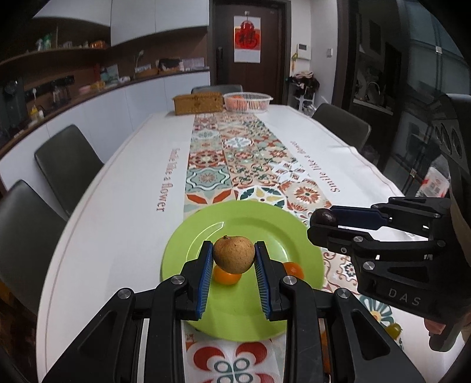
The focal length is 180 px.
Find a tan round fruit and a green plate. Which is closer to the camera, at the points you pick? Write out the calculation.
Tan round fruit: at (232, 253), depth ≈ 10.2 cm
Green plate: at (232, 315), depth ≈ 17.7 cm
Compare the depths: 10.2 < 17.7
Closer to the camera: tan round fruit
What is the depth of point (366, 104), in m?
1.520
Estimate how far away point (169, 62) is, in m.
1.440
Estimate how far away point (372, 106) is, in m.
1.540
